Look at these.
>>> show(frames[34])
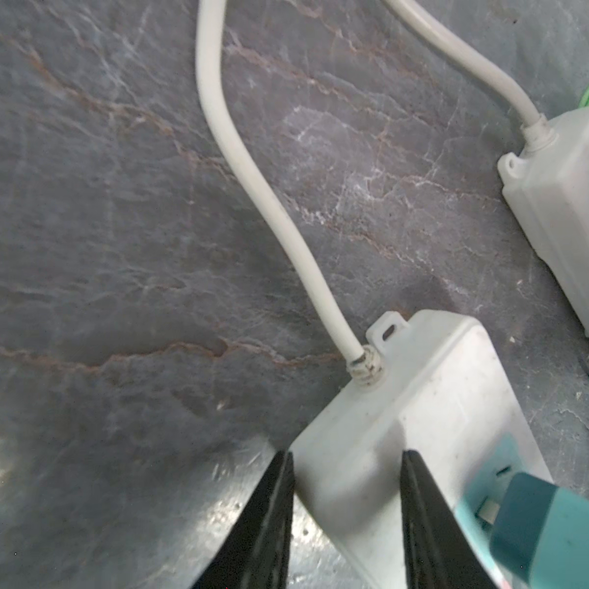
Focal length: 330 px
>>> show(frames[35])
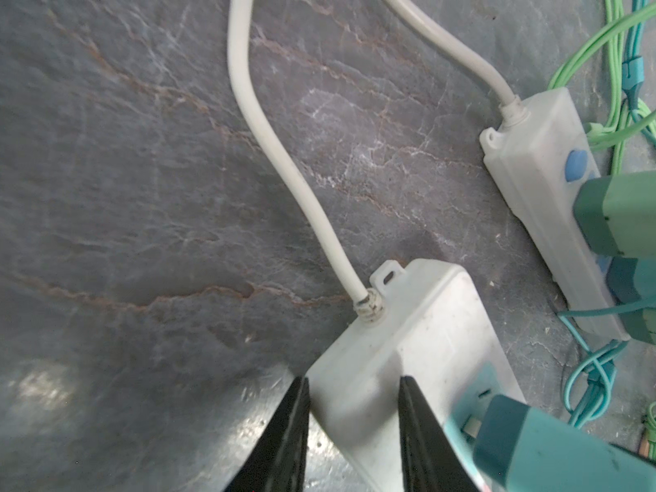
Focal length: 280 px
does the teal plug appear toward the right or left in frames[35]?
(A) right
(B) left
A
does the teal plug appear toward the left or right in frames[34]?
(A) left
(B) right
B
